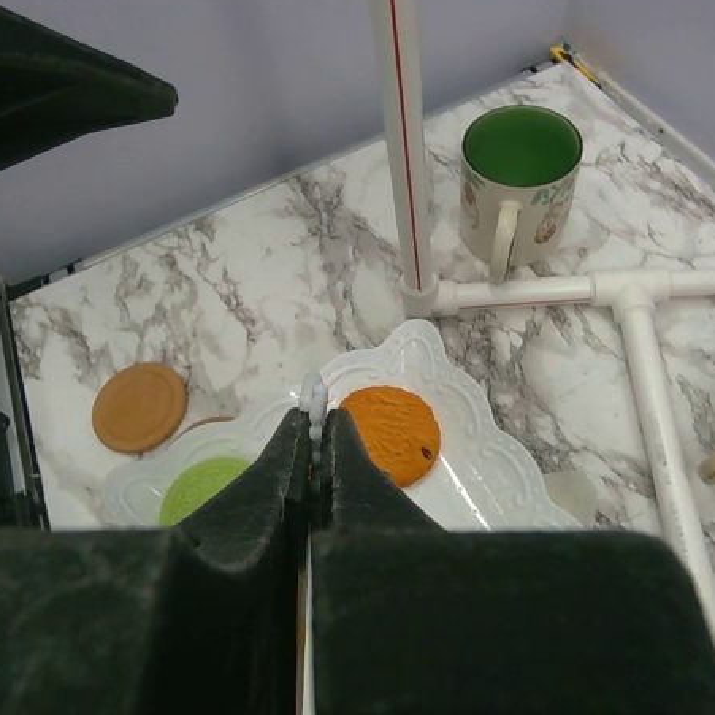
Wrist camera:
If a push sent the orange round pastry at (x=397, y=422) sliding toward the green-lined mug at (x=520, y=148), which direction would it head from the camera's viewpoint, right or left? right
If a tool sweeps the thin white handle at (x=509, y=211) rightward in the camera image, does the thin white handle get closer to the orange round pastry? no
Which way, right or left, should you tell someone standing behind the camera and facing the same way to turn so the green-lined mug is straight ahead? right
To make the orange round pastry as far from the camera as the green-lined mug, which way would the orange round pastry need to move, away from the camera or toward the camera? away from the camera
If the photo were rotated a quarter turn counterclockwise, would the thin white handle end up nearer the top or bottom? top
